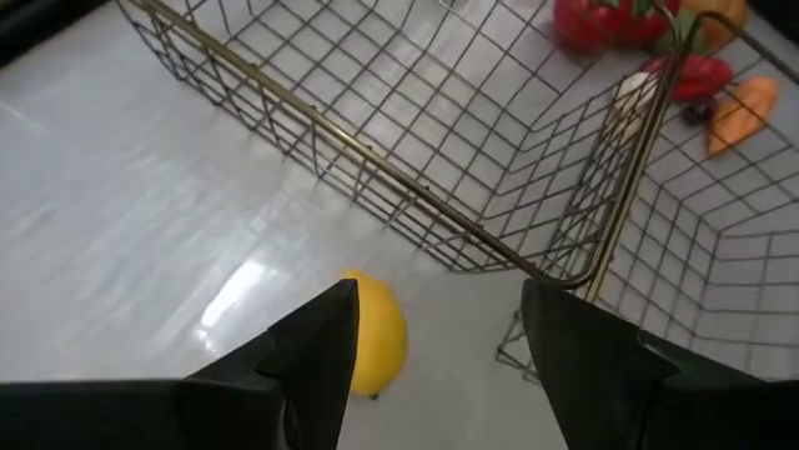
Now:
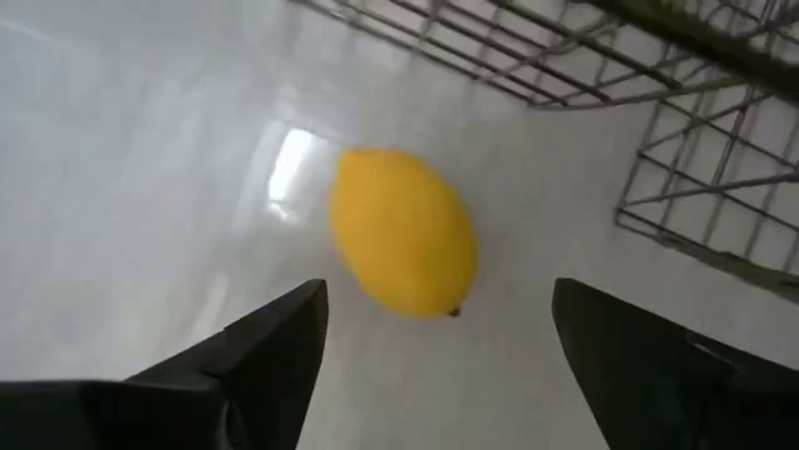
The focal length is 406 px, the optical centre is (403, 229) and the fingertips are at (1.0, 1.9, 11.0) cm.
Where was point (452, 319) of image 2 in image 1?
[372, 401]
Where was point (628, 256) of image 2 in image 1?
[503, 384]
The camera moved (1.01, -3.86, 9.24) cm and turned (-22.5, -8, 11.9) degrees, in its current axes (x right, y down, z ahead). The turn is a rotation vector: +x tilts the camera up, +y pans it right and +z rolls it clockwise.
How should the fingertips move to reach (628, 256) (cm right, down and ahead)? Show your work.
Match in image 1: (503, 384)
Lens distortion: small
Corrected for the turn = (503, 384) rotated by (22.5, 8, -11.9) degrees = (572, 193)
Shift in y = 193 − 256 = -63 px
Pixels from centre = 193 − 229 = -36 px
Depth = (focal length × move down − pixels from centre × move ahead) / shift = (406 × (-3.86) − (-36) × 9.24) / (-63) = (-1567.16 − (-332.64)) / (-63) = -1234.52 / (-63) = 19.6 cm
Right of the camera = (x − centre x) × depth / focal length = (628 − 403) × 19.6 / 406 = 10.9 cm
Down from the camera = (y − centre y) × depth / focal length = (256 − 229) × 19.6 / 406 = 1.3 cm
Offset = (right, down, depth) − fingertips = (10.9, 1.3, 19.6) − (1.0, 1.9, 11.0) = (9.9, -0.6, 8.6) cm
Between the fingers? no
